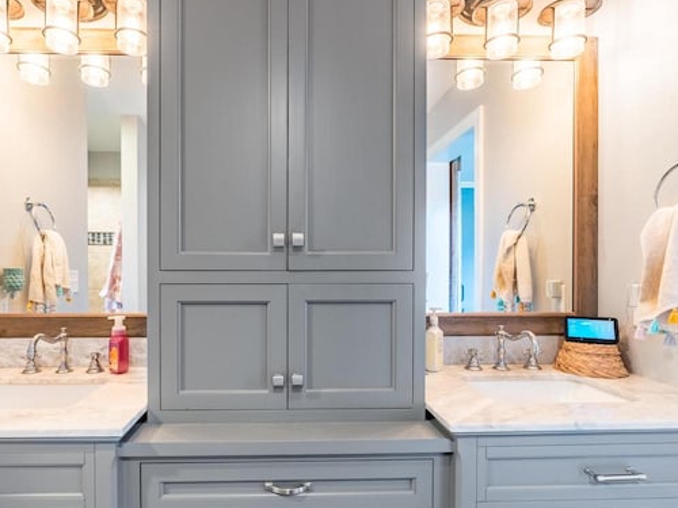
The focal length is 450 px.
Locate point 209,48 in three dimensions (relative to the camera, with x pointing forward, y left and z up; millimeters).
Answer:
(1272, 374, 590)

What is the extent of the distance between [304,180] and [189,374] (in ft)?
2.15

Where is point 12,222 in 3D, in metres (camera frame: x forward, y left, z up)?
(1.66, 1.26, 0.12)

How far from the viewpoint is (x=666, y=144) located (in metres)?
1.55

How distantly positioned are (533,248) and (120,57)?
71.2 inches

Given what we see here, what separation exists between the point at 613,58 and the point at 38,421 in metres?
2.28

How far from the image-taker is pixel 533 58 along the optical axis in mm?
1859

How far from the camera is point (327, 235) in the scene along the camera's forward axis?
130cm

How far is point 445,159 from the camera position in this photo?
72.3 inches

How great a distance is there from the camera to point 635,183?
1687 mm

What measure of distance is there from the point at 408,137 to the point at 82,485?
1271mm

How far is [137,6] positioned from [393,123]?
3.53ft

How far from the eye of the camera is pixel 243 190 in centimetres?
128

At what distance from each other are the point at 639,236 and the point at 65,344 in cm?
215

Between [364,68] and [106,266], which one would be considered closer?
[364,68]

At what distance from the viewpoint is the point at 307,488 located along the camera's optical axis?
1156 millimetres

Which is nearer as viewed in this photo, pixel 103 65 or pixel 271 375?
pixel 271 375

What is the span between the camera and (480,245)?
1839 mm

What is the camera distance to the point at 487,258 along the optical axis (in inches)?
72.3

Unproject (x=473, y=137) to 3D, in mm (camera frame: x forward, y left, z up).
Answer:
(1863, -546, 475)

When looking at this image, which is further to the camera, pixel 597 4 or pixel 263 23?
pixel 597 4
